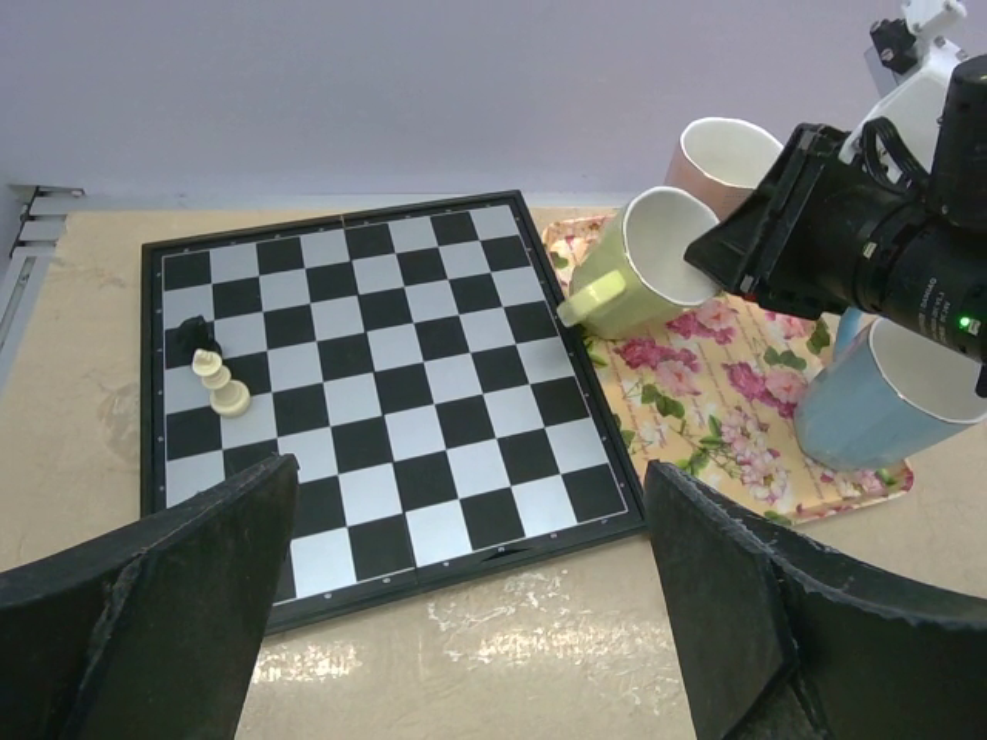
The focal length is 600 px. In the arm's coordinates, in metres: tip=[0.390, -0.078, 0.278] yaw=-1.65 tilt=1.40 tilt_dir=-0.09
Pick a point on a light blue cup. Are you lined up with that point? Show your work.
Light blue cup: at (892, 396)
Going straight down, the gripper lands at: (460, 640)
Gap right in the image ≈ 0.250 m
Gap up in the image ≈ 0.117 m
Image right, in the arm's axes = (cos(yaw), sin(yaw)) = (cos(-1.65), sin(-1.65)) = (-0.079, -0.997)
Image up, in the arm's axes = (-sin(yaw), cos(yaw)) = (0.997, -0.079)
Move = gap right * image right + gap up * image up = 0.250 * (-0.079, -0.997) + 0.117 * (0.997, -0.079) = (0.097, -0.258) m
Goal = tip + move = (0.390, -0.078) + (0.097, -0.258) = (0.487, -0.336) m
Length of the move = sqrt(0.097^2 + (-0.258)^2) = 0.276 m
Lined up (within 0.02 m)? 0.276 >= 0.02, so no
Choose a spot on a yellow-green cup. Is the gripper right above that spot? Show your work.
Yellow-green cup: at (636, 281)
Going straight down, the gripper lands at: (460, 640)
Gap right in the image ≈ 0.108 m
Gap up in the image ≈ 0.204 m
Image right, in the arm's axes = (cos(yaw), sin(yaw)) = (cos(-1.65), sin(-1.65)) = (-0.079, -0.997)
Image up, in the arm's axes = (-sin(yaw), cos(yaw)) = (0.997, -0.079)
Move = gap right * image right + gap up * image up = 0.108 * (-0.079, -0.997) + 0.204 * (0.997, -0.079) = (0.195, -0.124) m
Goal = tip + move = (0.390, -0.078) + (0.195, -0.124) = (0.585, -0.202) m
Length of the move = sqrt(0.195^2 + (-0.124)^2) = 0.231 m
Lined up (within 0.02 m)? 0.231 >= 0.02, so no
